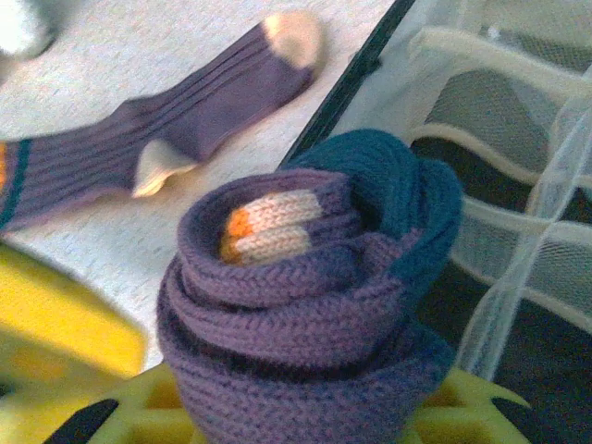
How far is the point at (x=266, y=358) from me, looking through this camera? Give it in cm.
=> about 4.8 centimeters
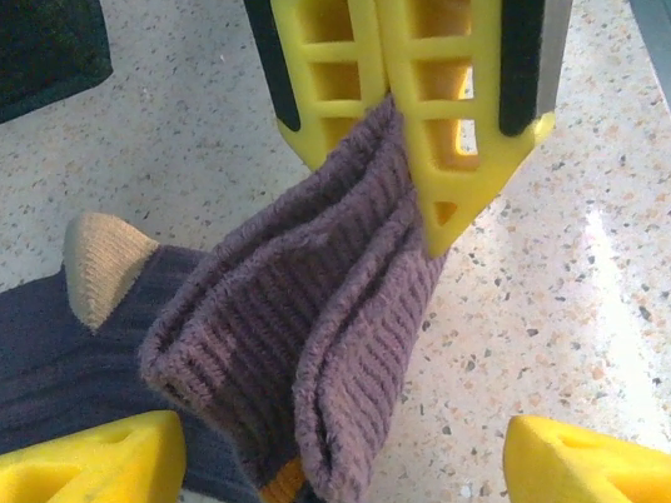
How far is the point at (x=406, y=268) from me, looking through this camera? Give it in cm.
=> about 9.2 centimeters
